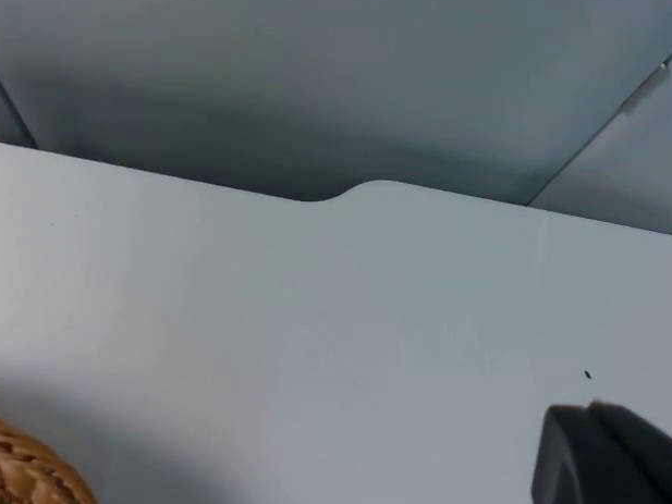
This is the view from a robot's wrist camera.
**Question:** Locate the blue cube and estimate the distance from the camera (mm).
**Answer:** can't see any blue cube

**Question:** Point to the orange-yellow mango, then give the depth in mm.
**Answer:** orange-yellow mango not visible

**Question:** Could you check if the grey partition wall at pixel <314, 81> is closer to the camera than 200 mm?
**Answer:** nope

